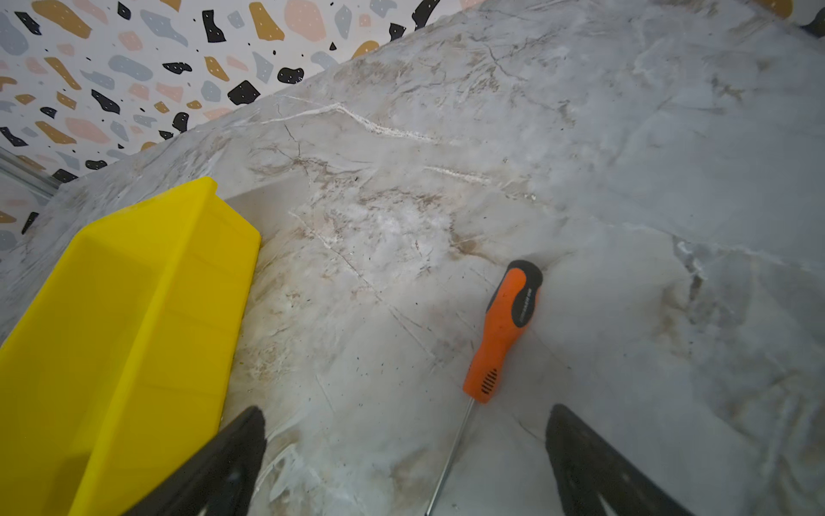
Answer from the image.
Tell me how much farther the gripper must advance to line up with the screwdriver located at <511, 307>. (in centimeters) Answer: The screwdriver located at <511, 307>: 7.8 centimeters.
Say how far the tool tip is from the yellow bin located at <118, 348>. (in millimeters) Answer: Around 359 millimeters, I'd say.
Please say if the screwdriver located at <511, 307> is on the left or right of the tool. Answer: Looks like right.
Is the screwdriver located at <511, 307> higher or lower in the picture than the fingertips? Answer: The screwdriver located at <511, 307> is higher in the picture.
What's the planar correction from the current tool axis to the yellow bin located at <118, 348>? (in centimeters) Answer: Shift 29.2 centimeters to the left and 12.7 centimeters down.
